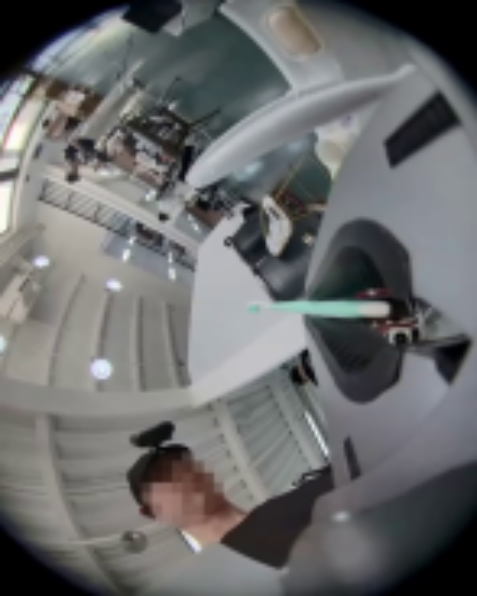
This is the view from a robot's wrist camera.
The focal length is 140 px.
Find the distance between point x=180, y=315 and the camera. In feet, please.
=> Somewhere near 23.6 feet.
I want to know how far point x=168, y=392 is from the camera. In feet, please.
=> Close to 4.0 feet.
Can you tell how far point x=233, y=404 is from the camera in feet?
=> I'd estimate 6.5 feet.
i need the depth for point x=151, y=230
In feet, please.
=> It's roughly 16.0 feet from the lens.
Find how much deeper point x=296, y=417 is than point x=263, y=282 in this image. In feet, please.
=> My estimate is 3.9 feet.
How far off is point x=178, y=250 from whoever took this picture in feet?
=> Roughly 19.1 feet.
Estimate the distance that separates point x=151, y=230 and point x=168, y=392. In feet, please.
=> 20.0 feet or so.
